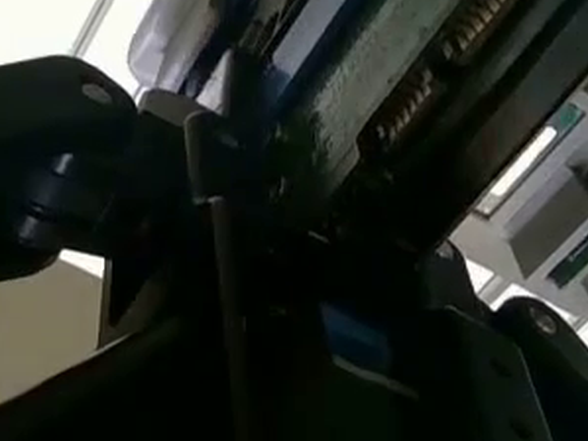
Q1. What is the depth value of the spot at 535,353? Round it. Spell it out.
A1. Eleven centimetres

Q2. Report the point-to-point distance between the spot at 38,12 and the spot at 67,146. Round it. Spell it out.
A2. Sixteen centimetres

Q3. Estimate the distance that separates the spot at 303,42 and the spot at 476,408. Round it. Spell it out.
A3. Seven centimetres

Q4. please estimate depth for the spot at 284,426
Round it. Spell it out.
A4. Seven centimetres

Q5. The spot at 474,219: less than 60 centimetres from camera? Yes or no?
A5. Yes

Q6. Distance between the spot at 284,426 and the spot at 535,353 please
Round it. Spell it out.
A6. Five centimetres

